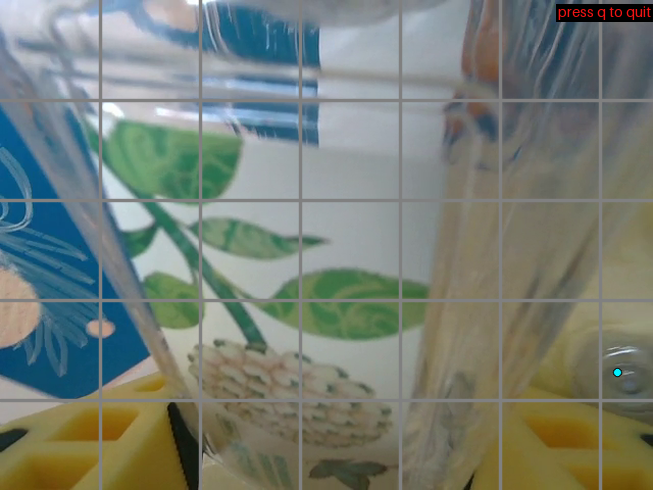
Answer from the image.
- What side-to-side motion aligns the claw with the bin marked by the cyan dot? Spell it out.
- right: one hundred fifty-seven millimetres
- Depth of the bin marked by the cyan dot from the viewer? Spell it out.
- two hundred fifteen millimetres
